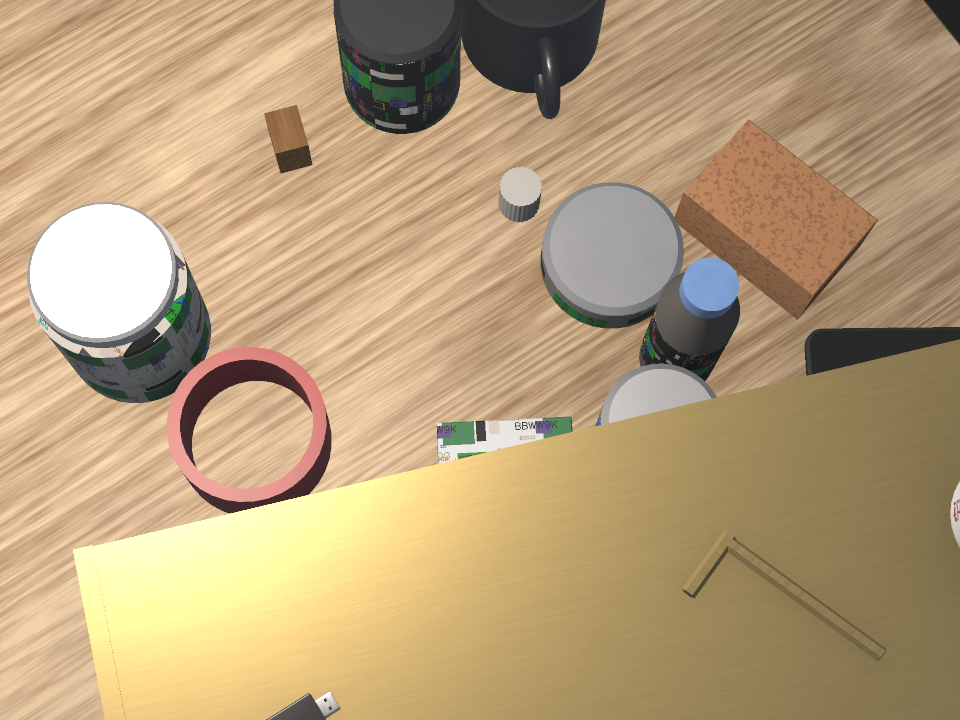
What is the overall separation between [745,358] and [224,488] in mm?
324

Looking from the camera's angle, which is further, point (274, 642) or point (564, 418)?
point (564, 418)

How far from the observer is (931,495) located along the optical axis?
70.1cm

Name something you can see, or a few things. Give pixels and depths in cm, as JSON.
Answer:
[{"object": "cap", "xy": [520, 194], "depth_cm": 105.2}, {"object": "can", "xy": [399, 60], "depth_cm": 98.8}]

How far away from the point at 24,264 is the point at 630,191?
374 mm

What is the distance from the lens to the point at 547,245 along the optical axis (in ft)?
3.405

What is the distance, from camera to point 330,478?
1031mm

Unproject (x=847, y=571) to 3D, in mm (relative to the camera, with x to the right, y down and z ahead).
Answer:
(147, 85, 692)

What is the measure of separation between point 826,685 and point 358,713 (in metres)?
0.184

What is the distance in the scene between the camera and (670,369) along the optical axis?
927mm

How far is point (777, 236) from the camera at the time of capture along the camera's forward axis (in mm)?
1024

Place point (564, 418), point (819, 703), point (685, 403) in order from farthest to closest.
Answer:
point (564, 418) > point (685, 403) > point (819, 703)

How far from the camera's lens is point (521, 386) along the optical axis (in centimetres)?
104.9

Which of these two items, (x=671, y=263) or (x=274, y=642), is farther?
(x=671, y=263)

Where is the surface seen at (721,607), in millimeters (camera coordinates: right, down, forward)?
(96, 98, 687)

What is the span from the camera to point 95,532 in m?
1.020

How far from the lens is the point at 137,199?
1077 mm

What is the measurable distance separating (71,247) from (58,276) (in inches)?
0.69
